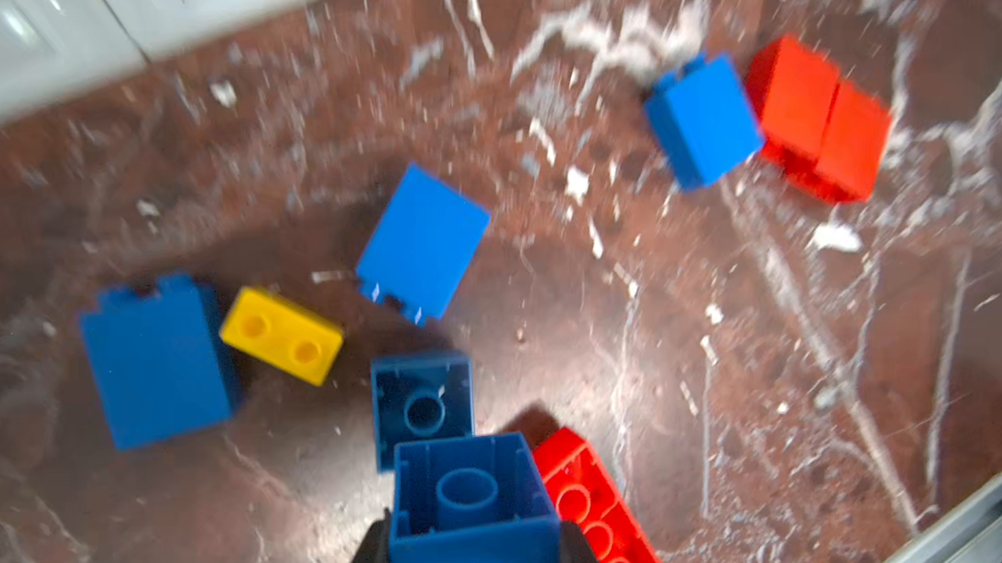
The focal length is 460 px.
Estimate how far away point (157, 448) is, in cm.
14.8
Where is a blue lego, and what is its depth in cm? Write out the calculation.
Location: (159, 357)
Opposite edges: (144, 295), (181, 433)
Size in the image = √((181 - 144)² + (433 - 295)²) = 143 px
Real size ≈ 3.9 cm
Distance = focal length · real size / size in the image = 460 · 3.9 / 143 = 12.5 cm
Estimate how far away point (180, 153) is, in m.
0.147
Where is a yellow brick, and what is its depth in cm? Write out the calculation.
Location: (278, 331)
Opposite edges: (231, 310), (335, 358)
Size in the image = √((335 - 231)² + (358 - 310)²) = 115 px
Real size ≈ 3.3 cm
Distance = focal length · real size / size in the image = 460 · 3.3 / 115 = 13.2 cm
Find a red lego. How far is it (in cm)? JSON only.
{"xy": [587, 502], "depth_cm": 16.1}
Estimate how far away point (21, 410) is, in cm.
13.9
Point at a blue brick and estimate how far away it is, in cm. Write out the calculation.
Location: (697, 109)
Opposite edges: (659, 142), (747, 100)
Size in the image = √((747 - 659)² + (142 - 100)²) = 98 px
Real size ≈ 3.6 cm
Distance = focal length · real size / size in the image = 460 · 3.6 / 98 = 16.9 cm
